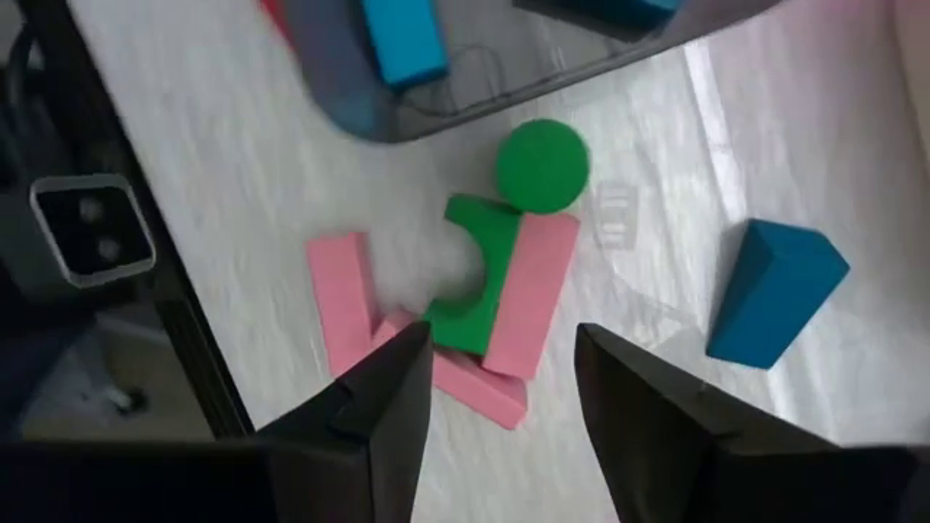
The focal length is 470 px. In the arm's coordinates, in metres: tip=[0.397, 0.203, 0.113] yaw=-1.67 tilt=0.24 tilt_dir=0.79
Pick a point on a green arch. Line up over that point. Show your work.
Green arch: at (503, 259)
Spot straight below the gripper: (531, 261)
Error right in the picture ≈ -0.010 m
Error up in the picture ≈ 0.002 m
Picture right, in the arm's axes = (cos(yaw), sin(yaw)) = (cos(-1.67), sin(-1.67)) = (-0.099, -0.995)
Picture up, in the arm's axes = (-sin(yaw), cos(yaw)) = (0.995, -0.099)
Move = error right × picture right + error up × picture up = -0.010 × (-0.099, -0.995) + 0.002 × (0.995, -0.099) = (0.003, 0.010) m
New position = tip + move = (0.397, 0.203) + (0.003, 0.010) = (0.400, 0.213) m
Length of the move = √(0.003² + 0.010²) = 0.010 m
Lined up already (within 0.02 m)? 0.010 < 0.02, so yes
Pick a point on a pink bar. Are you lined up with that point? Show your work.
Pink bar: at (531, 294)
Spot straight below the gripper: (531, 261)
Error right in the picture ≈ 0.000 m
Error up in the picture ≈ -0.014 m
Picture right, in the arm's axes = (cos(yaw), sin(yaw)) = (cos(-1.67), sin(-1.67)) = (-0.099, -0.995)
Picture up, in the arm's axes = (-sin(yaw), cos(yaw)) = (0.995, -0.099)
Move = error right × picture right + error up × picture up = 0.000 × (-0.099, -0.995) + (-0.014) × (0.995, -0.099) = (-0.014, 0.001) m
New position = tip + move = (0.397, 0.203) + (-0.014, 0.001) = (0.383, 0.204) m
Length of the move = √((-0.014)² + 0.001²) = 0.014 m
Lined up (within 0.02 m)? 0.014 < 0.02, so yes
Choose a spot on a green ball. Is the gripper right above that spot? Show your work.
Green ball: at (542, 161)
Spot straight below the gripper: (531, 261)
Error right in the picture ≈ 0.005 m
Error up in the picture ≈ 0.041 m
Picture right, in the arm's axes = (cos(yaw), sin(yaw)) = (cos(-1.67), sin(-1.67)) = (-0.099, -0.995)
Picture up, in the arm's axes = (-sin(yaw), cos(yaw)) = (0.995, -0.099)
Move = error right × picture right + error up × picture up = 0.005 × (-0.099, -0.995) + 0.041 × (0.995, -0.099) = (0.040, -0.009) m
New position = tip + move = (0.397, 0.203) + (0.040, -0.009) = (0.437, 0.194) m
Length of the move = √(0.040² + (-0.009)²) = 0.041 m
Lined up (within 0.02 m)? 0.041 ≥ 0.02, so no
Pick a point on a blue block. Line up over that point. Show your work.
Blue block: at (773, 286)
Spot straight below the gripper: (531, 261)
Error right in the picture ≈ 0.097 m
Error up in the picture ≈ -0.007 m
Picture right, in the arm's axes = (cos(yaw), sin(yaw)) = (cos(-1.67), sin(-1.67)) = (-0.099, -0.995)
Picture up, in the arm's axes = (-sin(yaw), cos(yaw)) = (0.995, -0.099)
Move = error right × picture right + error up × picture up = 0.097 × (-0.099, -0.995) + (-0.007) × (0.995, -0.099) = (-0.017, -0.096) m
New position = tip + move = (0.397, 0.203) + (-0.017, -0.096) = (0.380, 0.107) m
Length of the move = √((-0.017)² + (-0.096)²) = 0.097 m
Lined up already (within 0.02 m)? 0.097 ≥ 0.02, so no
